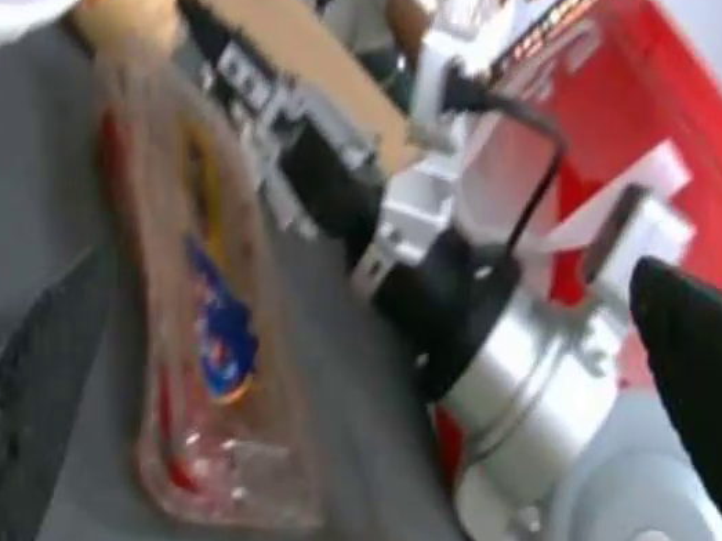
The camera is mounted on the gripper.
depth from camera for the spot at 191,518 The spot at 191,518 sits about 10 inches away.
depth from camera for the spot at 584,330 The spot at 584,330 sits about 12 inches away.
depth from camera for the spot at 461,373 The spot at 461,373 sits about 12 inches away.
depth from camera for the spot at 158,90 The spot at 158,90 sits about 14 inches away.
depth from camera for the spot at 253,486 The spot at 253,486 sits about 11 inches away.
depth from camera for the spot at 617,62 The spot at 617,62 sits about 18 inches away.
